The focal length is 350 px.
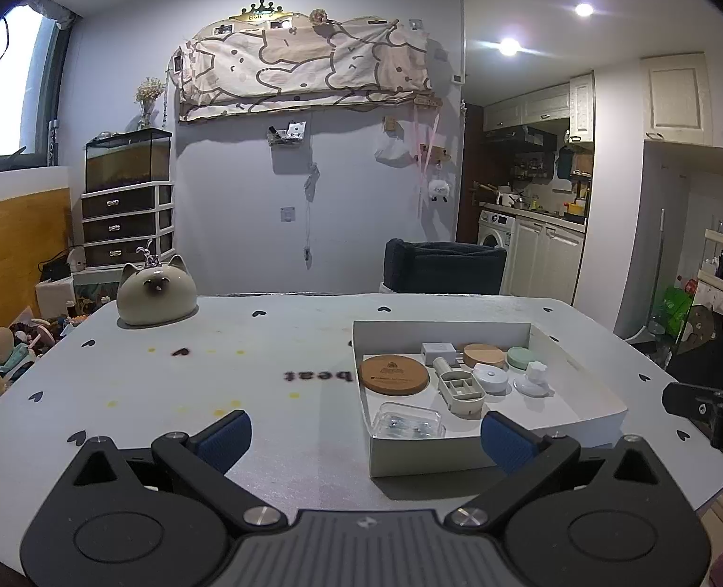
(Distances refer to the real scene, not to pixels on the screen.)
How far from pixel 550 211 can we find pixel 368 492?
122.73 inches

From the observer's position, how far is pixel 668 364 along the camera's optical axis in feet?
4.182

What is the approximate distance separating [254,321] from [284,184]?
78.8cm

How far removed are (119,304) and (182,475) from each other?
0.664m

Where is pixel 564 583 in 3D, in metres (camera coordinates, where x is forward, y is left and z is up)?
(0.033, -0.032, -0.044)

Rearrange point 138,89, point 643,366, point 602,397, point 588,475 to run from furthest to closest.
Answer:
point 138,89 → point 643,366 → point 602,397 → point 588,475

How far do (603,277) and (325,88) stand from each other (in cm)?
172.9

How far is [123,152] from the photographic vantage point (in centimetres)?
95.7

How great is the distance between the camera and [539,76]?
75.56 inches

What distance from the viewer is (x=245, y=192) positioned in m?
1.254

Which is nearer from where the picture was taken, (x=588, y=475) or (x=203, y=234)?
(x=588, y=475)

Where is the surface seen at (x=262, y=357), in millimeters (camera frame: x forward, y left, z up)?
(504, 147, -94)

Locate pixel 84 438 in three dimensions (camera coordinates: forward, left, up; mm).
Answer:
(286, 323, -155)

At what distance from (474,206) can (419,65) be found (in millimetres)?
2450

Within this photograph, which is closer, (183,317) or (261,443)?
(261,443)

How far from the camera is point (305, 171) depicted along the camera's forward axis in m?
1.256

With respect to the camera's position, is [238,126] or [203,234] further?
[203,234]

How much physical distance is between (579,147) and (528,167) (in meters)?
1.100

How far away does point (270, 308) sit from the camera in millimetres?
699

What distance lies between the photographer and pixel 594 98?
1576 millimetres

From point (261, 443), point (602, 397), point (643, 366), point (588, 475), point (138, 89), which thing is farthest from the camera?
point (138, 89)

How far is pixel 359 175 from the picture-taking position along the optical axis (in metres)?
1.284

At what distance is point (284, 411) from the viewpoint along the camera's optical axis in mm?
385
